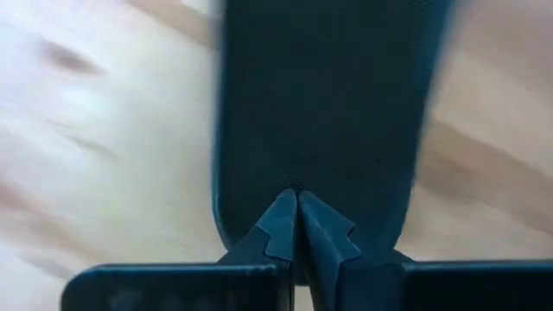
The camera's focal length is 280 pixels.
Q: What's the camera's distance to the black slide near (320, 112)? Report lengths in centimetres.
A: 11.2 cm
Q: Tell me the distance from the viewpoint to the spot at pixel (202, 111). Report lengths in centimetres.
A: 11.3 cm
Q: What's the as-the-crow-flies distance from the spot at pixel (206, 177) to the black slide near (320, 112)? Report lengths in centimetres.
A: 5.2 cm
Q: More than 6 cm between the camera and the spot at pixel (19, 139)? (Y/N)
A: Y
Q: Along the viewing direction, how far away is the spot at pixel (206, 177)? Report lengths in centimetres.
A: 11.3 cm
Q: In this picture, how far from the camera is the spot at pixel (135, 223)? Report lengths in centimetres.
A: 11.4 cm
